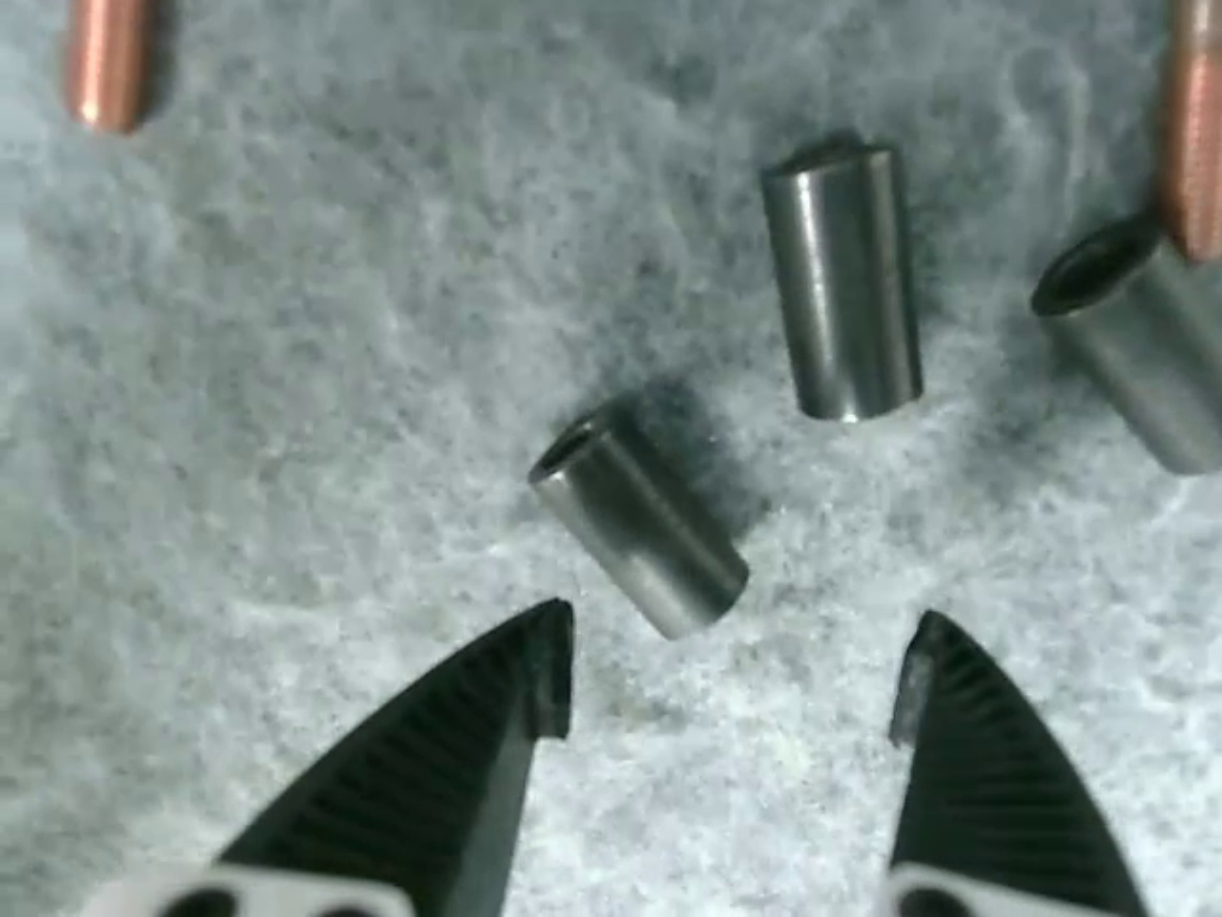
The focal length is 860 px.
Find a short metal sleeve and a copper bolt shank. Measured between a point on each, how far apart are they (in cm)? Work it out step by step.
Short metal sleeve: at (833, 199), depth ≈ 10.9 cm
Copper bolt shank: at (107, 33), depth ≈ 10.6 cm
Difference in the image plane ≈ 9.2 cm
Depth difference = 10.9 − 10.6 = 0.3 cm
Distance = √(difference in the image plane² + depth difference²) = √(9.2² + 0.3²) = 9.2 cm
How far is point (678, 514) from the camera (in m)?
0.127
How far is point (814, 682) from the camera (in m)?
0.150
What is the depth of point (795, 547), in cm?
14.0
